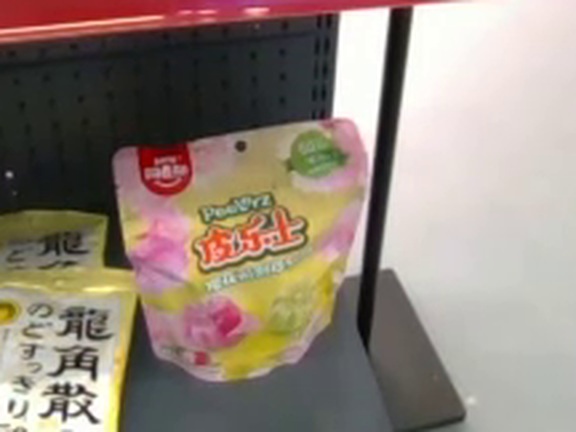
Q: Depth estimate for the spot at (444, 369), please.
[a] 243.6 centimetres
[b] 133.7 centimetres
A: b
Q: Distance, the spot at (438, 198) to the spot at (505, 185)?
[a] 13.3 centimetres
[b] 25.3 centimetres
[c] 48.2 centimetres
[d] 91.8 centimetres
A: a
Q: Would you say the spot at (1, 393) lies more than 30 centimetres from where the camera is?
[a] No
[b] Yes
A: b
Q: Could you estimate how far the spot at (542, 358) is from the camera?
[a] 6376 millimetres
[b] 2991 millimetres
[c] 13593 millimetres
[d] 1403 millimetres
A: d
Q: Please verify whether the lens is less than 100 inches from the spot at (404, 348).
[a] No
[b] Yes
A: b
